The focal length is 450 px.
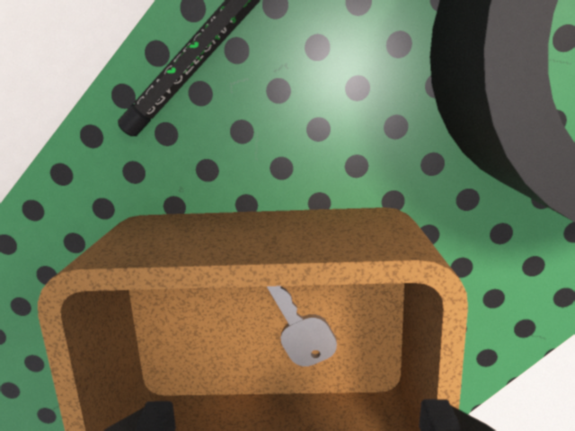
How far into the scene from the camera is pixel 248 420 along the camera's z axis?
17.9 centimetres

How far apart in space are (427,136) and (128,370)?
14.5cm

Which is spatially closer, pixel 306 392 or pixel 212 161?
pixel 212 161

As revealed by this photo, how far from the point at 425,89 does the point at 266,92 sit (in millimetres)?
56

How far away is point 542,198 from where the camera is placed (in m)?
0.119

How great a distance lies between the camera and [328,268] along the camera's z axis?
0.123 metres

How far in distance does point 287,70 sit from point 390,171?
0.052m

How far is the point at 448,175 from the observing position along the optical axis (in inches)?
6.54

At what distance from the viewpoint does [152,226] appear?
0.524 feet

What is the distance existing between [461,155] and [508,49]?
0.060 m

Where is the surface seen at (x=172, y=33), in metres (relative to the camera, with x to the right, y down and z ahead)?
(-0.039, -0.062, 0.154)

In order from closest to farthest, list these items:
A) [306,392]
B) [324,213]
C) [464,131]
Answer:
1. [464,131]
2. [324,213]
3. [306,392]

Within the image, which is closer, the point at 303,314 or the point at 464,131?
the point at 464,131

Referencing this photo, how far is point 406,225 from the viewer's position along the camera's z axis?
151mm

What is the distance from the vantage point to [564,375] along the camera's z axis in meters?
0.192

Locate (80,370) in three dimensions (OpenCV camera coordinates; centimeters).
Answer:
(-6.5, 4.8, 14.0)

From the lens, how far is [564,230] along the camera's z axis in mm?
171
